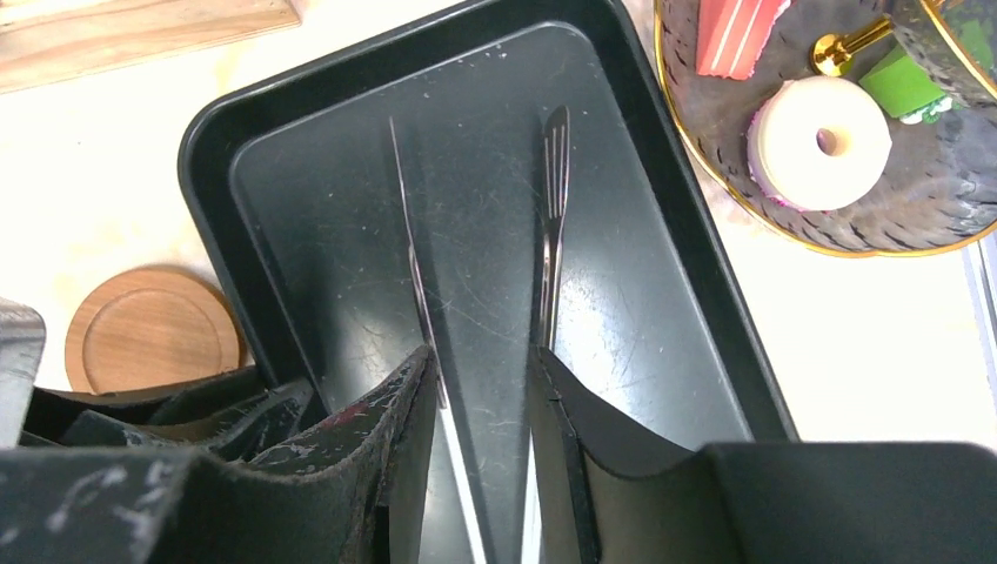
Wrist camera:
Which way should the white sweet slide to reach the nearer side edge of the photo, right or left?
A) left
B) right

B) right

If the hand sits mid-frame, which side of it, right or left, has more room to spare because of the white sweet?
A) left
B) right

A) left

